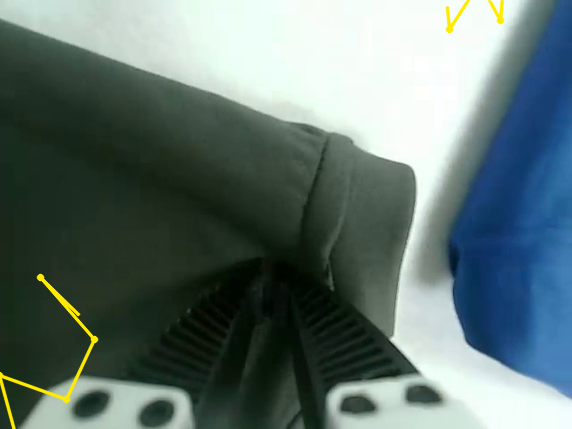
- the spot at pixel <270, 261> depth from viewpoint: 12.4 centimetres
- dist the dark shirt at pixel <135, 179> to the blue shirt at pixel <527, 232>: 10.8 centimetres
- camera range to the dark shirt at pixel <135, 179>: 11.8 centimetres
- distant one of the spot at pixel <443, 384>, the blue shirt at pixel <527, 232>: the spot at pixel <443, 384>
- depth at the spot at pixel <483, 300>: 11.0 centimetres
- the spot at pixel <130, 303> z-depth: 12.3 centimetres
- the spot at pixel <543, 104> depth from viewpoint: 11.0 centimetres
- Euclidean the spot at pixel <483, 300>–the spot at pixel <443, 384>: 4.0 centimetres
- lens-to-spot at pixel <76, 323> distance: 12.3 centimetres
